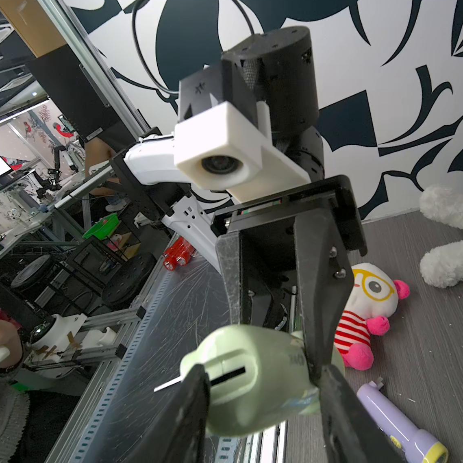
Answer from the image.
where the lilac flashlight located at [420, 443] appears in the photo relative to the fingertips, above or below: below
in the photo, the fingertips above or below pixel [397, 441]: above
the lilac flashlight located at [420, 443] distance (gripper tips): 380 millimeters
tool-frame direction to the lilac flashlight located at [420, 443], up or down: down
